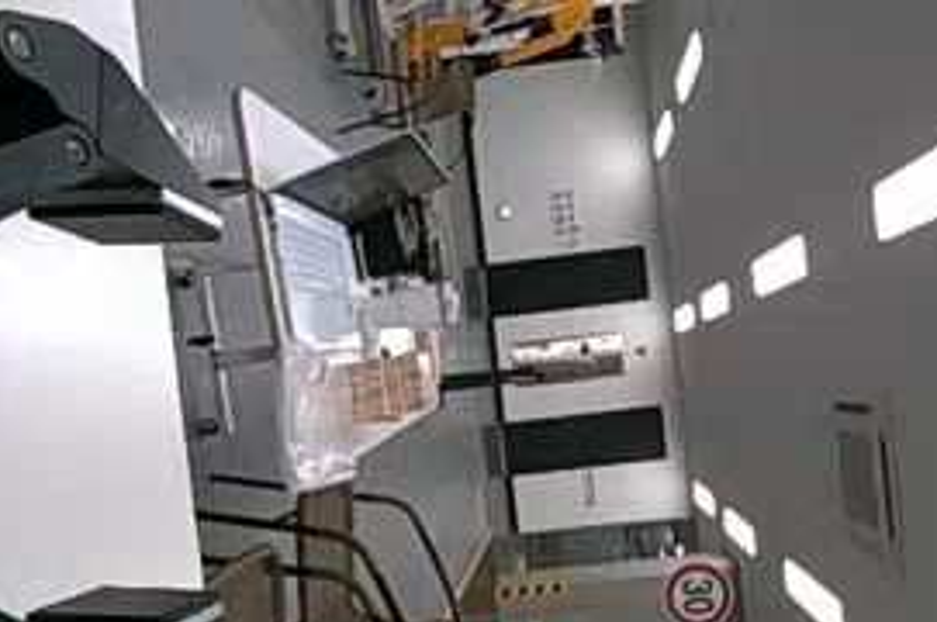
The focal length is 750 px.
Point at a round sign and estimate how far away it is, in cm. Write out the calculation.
Pixel: (696, 589)
Opposite edges: (669, 597), (731, 597)
Apparent size = 731 − 669 = 62 px
Real size ≈ 40.4 cm
Depth = focal length × real size ÷ apparent size = 750 × 40.4 ÷ 62 = 488.7 cm
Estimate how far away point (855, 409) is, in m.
4.25
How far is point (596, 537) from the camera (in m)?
9.66
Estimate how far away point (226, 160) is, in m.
2.78
